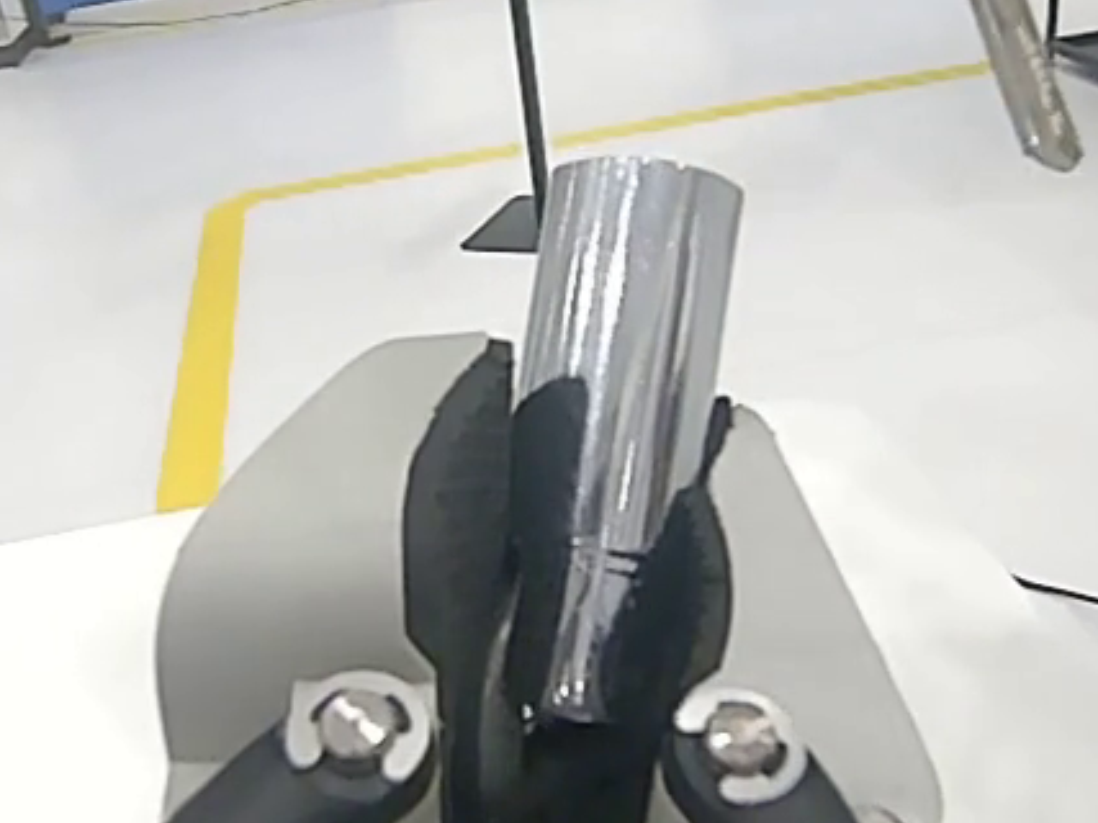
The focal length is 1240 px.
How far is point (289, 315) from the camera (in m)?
2.424
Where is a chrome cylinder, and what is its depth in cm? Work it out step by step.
Position in the image: (633, 250)
Opposite edges: (570, 721), (648, 161)
Size in pixels = √((648 − 570)² + (721 − 161)²) = 565 px
Real size ≈ 4.9 cm
Distance = focal length × real size ÷ size in pixels = 1240 × 4.9 ÷ 565 = 10.8 cm
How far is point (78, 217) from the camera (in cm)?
316.0
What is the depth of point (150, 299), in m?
2.599
